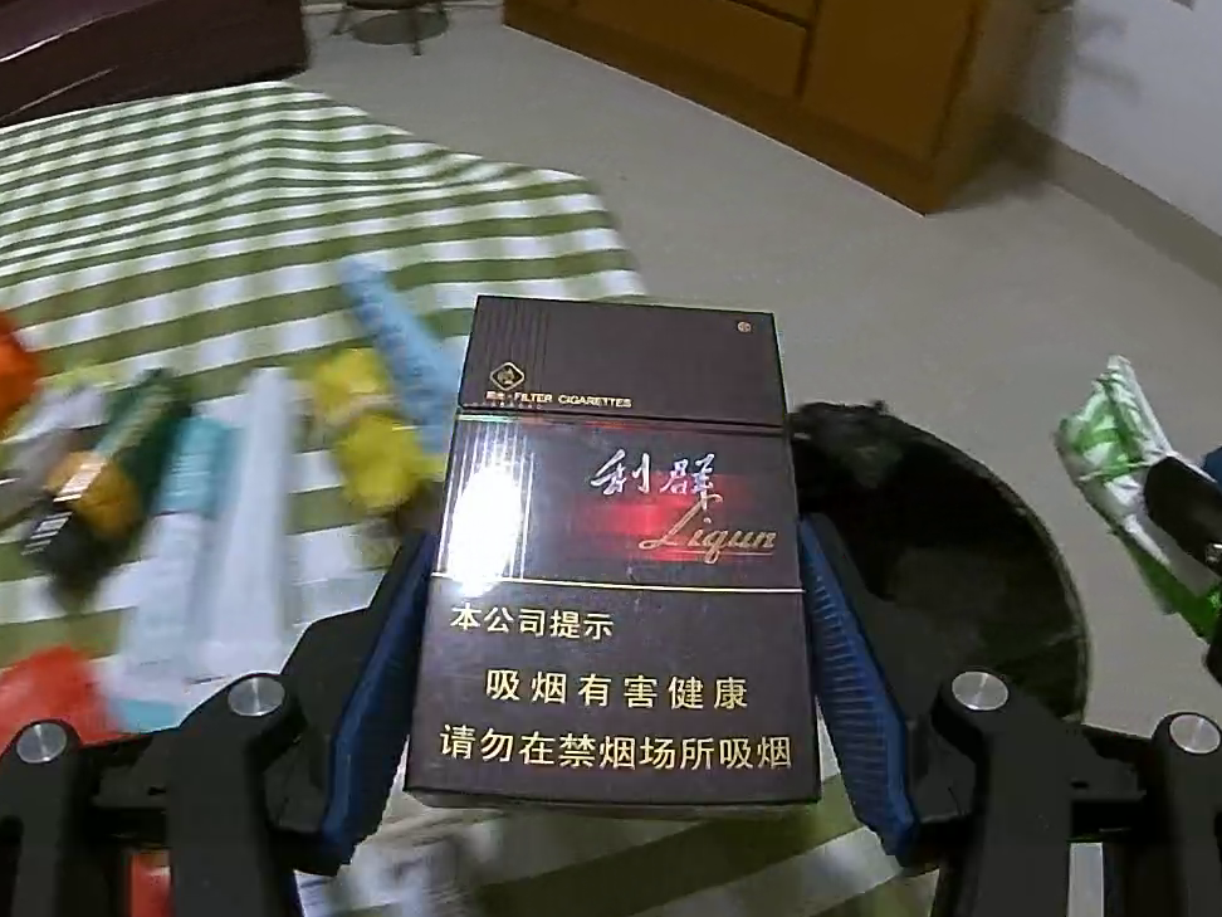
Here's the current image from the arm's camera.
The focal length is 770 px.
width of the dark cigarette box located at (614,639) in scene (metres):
0.052
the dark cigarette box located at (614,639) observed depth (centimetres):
9.9
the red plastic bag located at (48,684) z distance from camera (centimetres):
11.3
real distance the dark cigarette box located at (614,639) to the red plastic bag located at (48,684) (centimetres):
11.8
